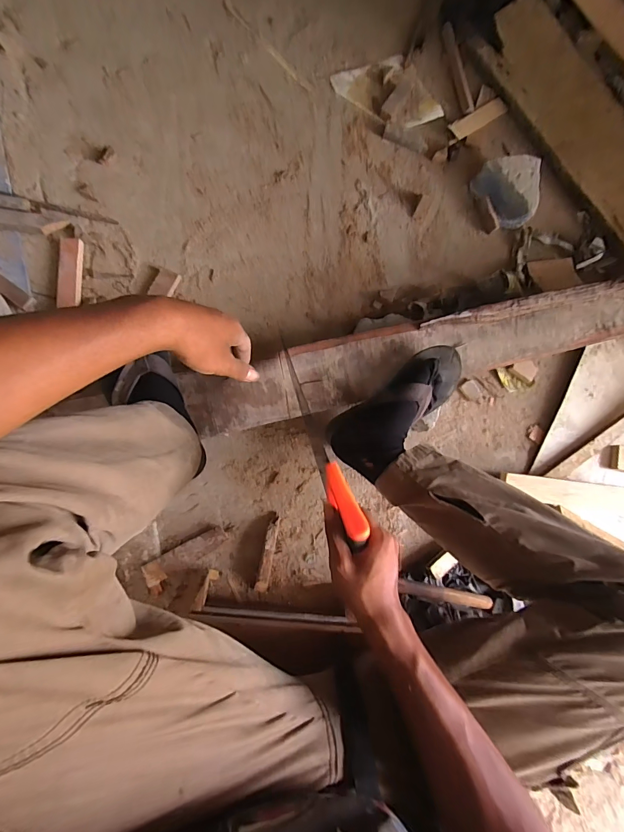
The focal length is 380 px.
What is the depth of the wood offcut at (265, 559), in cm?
69.2
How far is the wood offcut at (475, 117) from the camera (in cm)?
87.0
